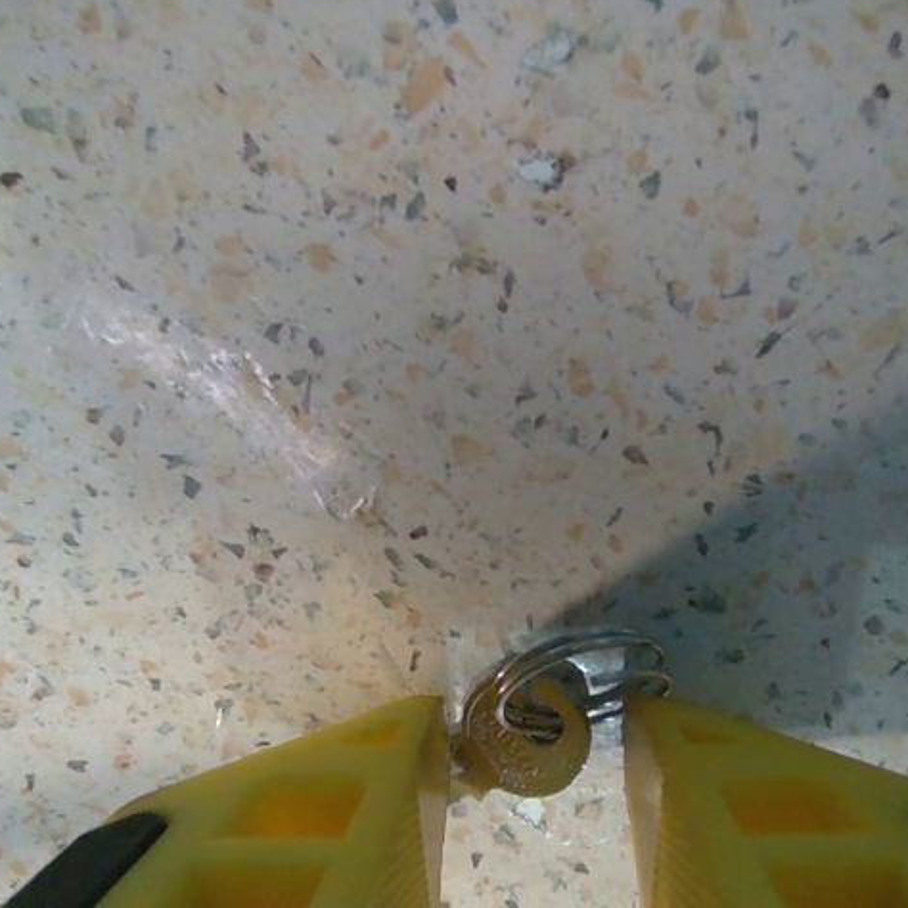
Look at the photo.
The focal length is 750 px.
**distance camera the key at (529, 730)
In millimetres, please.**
Around 93 mm

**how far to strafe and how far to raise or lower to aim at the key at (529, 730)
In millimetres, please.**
Left: 1 mm; up: 0 mm

